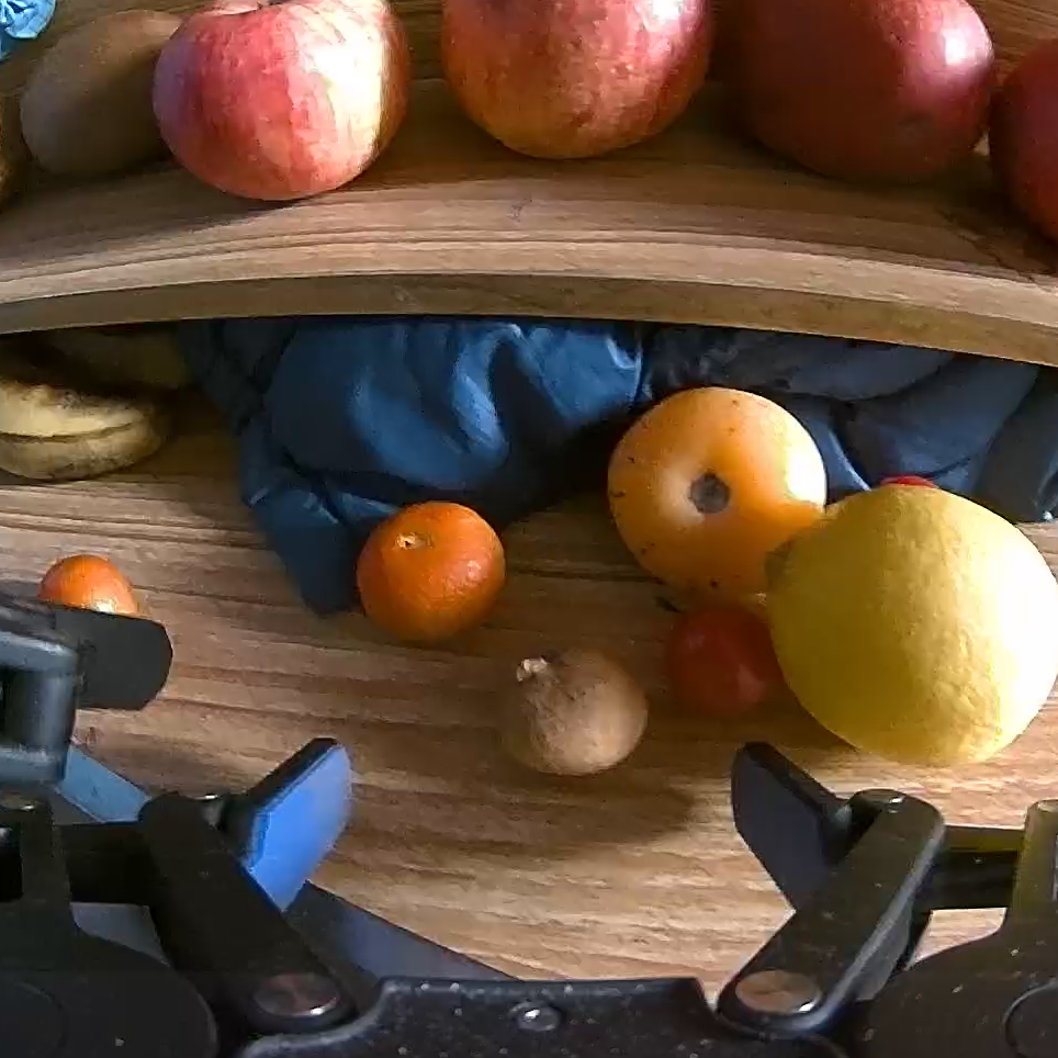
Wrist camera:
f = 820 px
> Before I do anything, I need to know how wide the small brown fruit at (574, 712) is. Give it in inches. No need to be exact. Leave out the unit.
1
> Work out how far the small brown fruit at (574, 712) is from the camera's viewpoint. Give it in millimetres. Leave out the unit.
151
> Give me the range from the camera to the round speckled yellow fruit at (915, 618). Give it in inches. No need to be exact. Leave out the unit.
5
